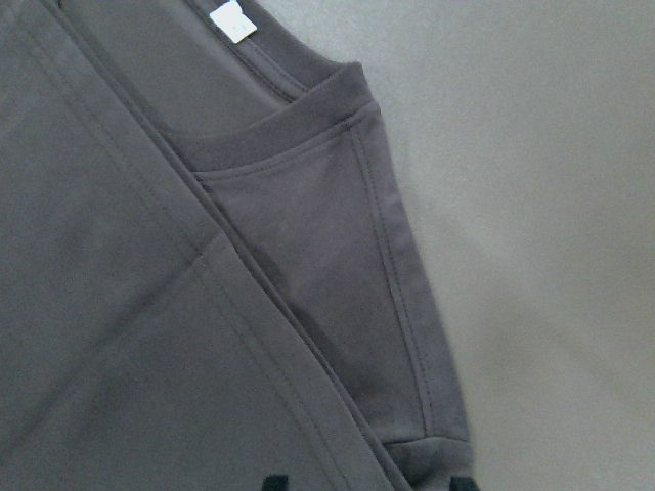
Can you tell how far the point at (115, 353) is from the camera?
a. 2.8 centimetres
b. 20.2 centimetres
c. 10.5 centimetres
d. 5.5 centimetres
b
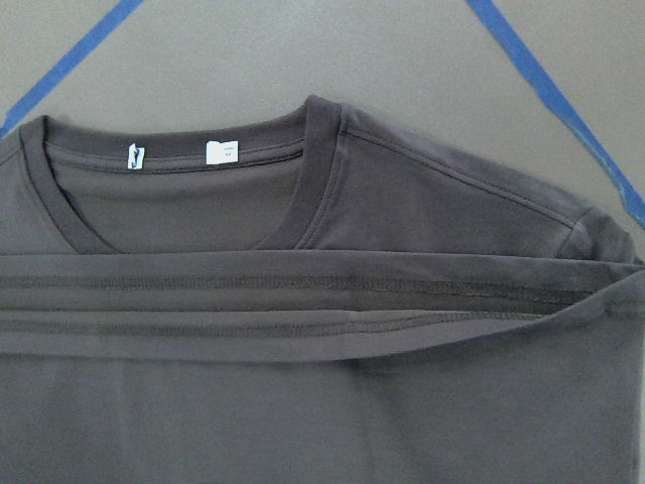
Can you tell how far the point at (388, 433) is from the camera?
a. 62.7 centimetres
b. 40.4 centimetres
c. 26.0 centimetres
c
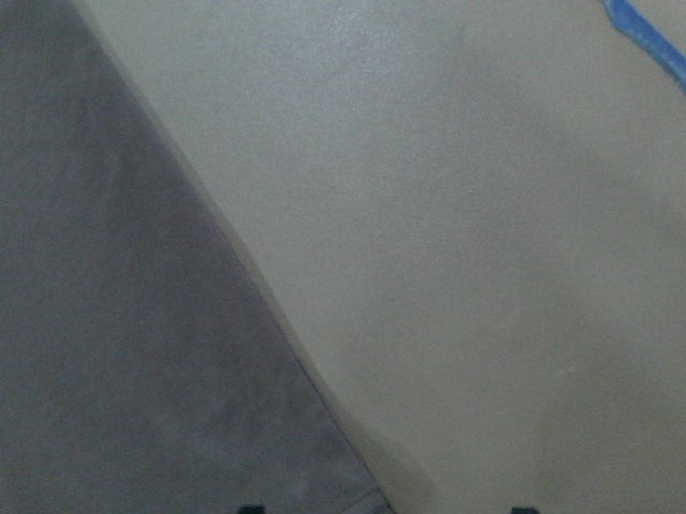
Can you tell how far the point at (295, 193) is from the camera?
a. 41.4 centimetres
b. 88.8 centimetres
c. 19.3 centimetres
c
